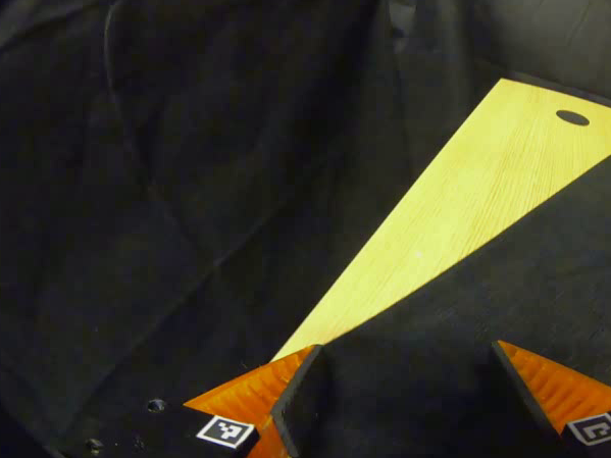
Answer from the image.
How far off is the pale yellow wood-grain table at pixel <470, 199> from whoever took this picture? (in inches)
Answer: 9.3 inches or so.
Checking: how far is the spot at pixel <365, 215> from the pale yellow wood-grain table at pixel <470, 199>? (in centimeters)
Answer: roughly 54.3 centimeters
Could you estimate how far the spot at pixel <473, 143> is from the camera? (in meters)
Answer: Maybe 0.299 meters.
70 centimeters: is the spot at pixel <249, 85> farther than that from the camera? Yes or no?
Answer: No.
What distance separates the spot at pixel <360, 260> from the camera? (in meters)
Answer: About 0.215 meters from the camera.
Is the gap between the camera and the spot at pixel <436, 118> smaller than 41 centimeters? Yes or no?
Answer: No.
